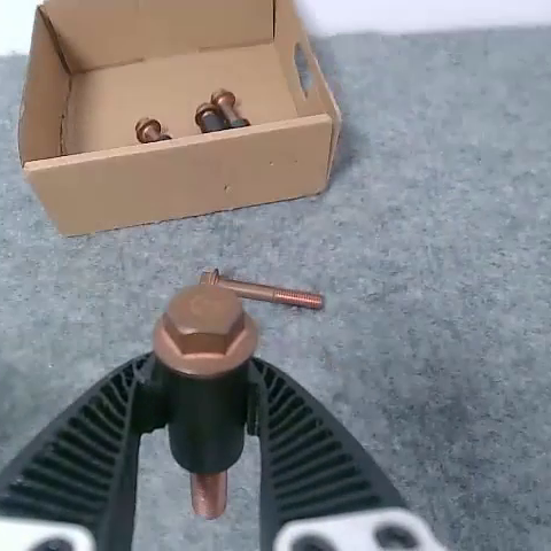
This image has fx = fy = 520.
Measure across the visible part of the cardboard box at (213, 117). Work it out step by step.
Actual size ≈ 20.4 cm
Edge pixels: (20, 117), (340, 117)
Size in pixels = 340 − 20 = 320 px
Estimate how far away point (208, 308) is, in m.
0.113
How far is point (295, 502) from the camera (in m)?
0.084
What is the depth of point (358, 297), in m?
0.319
